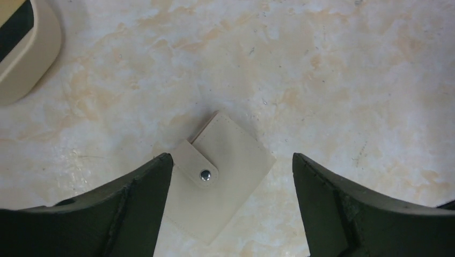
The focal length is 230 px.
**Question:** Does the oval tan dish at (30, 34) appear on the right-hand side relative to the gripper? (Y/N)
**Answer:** N.

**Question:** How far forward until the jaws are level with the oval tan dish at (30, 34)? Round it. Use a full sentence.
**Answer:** The fingertips would come level with the oval tan dish at (30, 34) after a forward move of 0.06 metres.

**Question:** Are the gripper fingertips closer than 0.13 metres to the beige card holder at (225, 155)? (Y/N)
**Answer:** Y.

